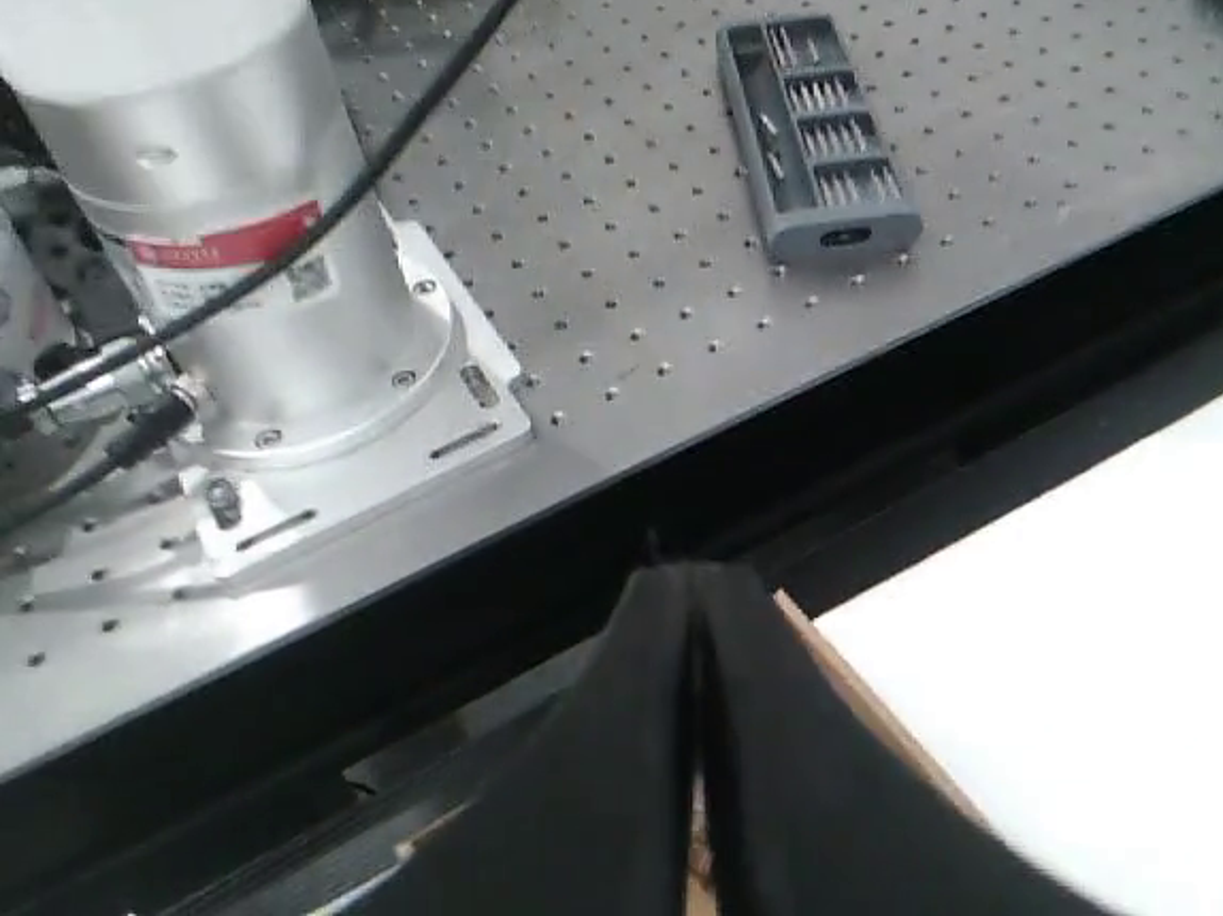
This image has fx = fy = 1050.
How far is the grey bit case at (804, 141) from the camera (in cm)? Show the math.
Real size ≈ 6.8 cm
Edge pixels: (741, 159), (875, 122)
Apparent size = √((875 - 741)² + (159 - 122)²) = 139 px
Depth = focal length · real size / apparent size = 1050 · 6.8 / 139 = 51.4 cm
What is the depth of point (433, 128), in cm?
57.7
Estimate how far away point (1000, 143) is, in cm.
53.4
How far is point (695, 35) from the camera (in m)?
0.631
